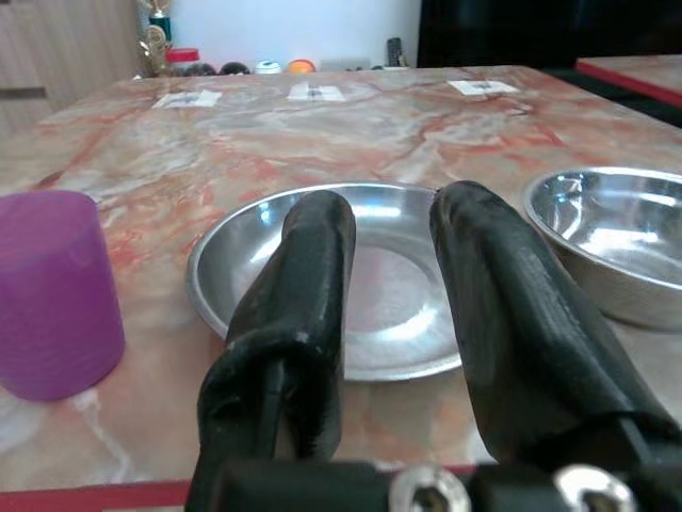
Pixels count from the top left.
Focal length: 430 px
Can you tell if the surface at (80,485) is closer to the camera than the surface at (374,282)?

yes

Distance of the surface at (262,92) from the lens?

around 73.4cm

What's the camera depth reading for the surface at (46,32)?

around 88.8cm

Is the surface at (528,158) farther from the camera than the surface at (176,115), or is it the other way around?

the surface at (176,115)

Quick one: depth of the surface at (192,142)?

around 51.1cm

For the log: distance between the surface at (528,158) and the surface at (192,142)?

around 38.2cm

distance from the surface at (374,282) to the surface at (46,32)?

around 101.3cm

